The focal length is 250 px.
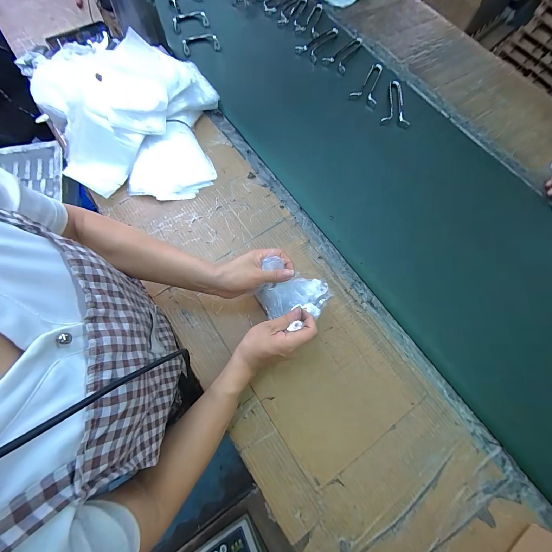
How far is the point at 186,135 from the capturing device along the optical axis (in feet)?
1.851

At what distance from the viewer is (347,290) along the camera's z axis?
497mm

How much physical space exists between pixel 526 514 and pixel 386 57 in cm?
105.2

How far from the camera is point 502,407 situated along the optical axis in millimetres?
534

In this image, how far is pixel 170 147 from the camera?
21.86 inches

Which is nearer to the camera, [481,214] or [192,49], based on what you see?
[481,214]

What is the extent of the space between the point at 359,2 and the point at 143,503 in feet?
4.333

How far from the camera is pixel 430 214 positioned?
646 mm

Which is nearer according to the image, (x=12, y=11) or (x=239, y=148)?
(x=239, y=148)

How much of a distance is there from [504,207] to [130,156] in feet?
2.822

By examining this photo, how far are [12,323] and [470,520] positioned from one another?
62.2 cm

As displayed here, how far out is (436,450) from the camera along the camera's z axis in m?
0.412

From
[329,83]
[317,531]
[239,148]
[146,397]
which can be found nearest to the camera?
[146,397]

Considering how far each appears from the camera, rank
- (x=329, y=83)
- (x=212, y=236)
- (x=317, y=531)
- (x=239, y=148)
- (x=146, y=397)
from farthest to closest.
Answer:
1. (x=329, y=83)
2. (x=239, y=148)
3. (x=212, y=236)
4. (x=317, y=531)
5. (x=146, y=397)

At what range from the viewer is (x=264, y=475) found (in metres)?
0.390

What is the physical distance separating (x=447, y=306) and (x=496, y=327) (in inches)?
4.18

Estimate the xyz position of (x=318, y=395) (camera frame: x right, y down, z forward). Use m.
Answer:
(0.072, 0.205, 0.434)

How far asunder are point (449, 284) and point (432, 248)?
9.9 centimetres

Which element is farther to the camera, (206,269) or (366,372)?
(366,372)

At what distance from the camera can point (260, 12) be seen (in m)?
0.787

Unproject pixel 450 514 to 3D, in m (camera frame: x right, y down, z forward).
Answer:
(0.264, 0.362, 0.385)

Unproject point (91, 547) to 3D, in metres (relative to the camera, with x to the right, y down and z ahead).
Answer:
(-0.145, 0.213, 0.200)

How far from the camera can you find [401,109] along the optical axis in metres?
0.662
